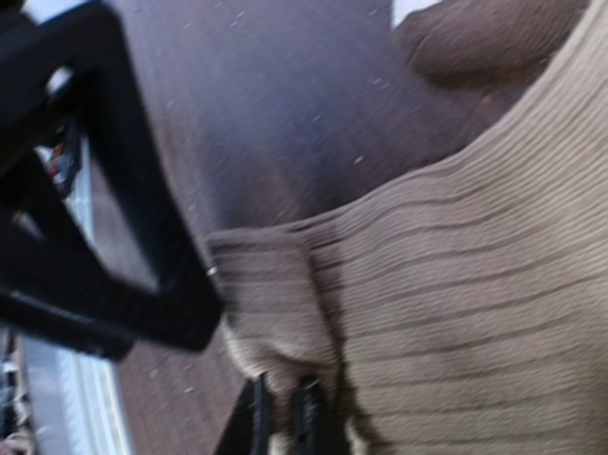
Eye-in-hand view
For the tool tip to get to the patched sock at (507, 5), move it 45mm to the right, 92mm up and 13mm forward.
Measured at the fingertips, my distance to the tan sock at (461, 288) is 52mm.
